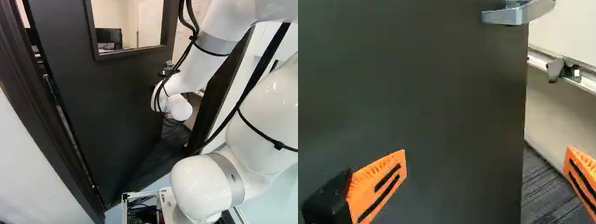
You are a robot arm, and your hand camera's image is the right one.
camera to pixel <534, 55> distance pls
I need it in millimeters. 946 millimeters.
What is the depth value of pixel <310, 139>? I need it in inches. 7.4 inches.
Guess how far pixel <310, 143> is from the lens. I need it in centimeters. 18.9 centimeters.
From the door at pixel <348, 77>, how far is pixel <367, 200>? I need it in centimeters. 10.5 centimeters.
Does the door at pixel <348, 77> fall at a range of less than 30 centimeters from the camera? Yes.
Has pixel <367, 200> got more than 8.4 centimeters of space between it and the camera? Yes.
